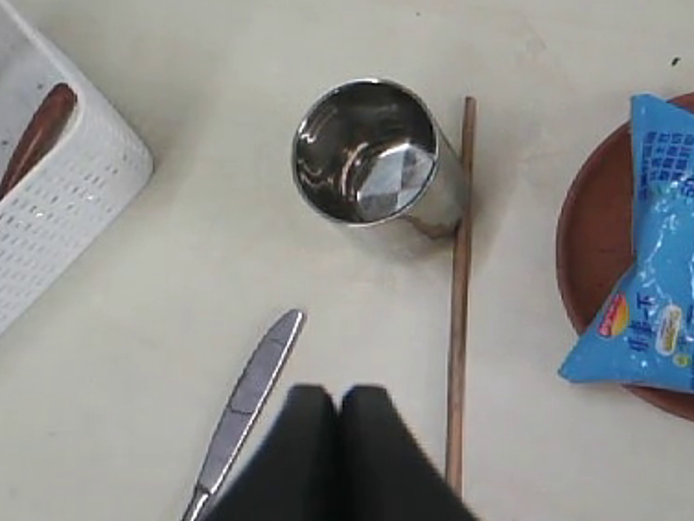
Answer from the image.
For my depth test, please say which of the knife and the spot at pixel x=577, y=352 is the farther object. -> The knife.
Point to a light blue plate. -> This photo doesn't show any light blue plate.
Find the distance between the spot at pixel x=23, y=367 and the basket near x=2, y=282. [cm] -> 6.0 cm.
Let me know the depth of the plate. [cm] -> 42.1 cm.
